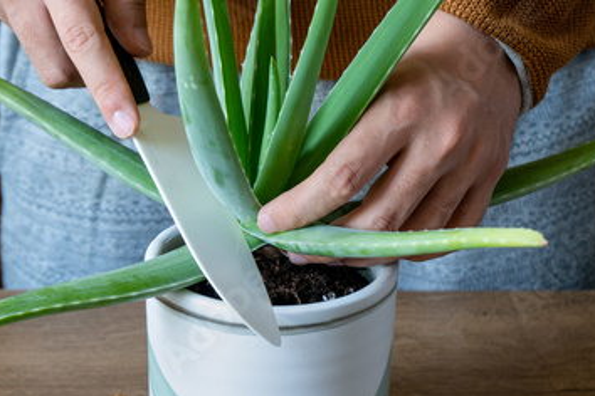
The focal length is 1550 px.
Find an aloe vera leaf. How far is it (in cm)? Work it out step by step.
Location: (392, 240)
Opposite edges: (244, 230), (543, 240)
Apparent span = √((543 - 244)² + (240 - 230)²) = 299 px
True span ≈ 15.5 cm
Depth = focal length × true span / apparent span = 1550 × 15.5 / 299 = 80.4 cm
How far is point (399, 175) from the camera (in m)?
0.86
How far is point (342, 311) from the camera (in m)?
0.84
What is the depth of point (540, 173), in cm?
91.2
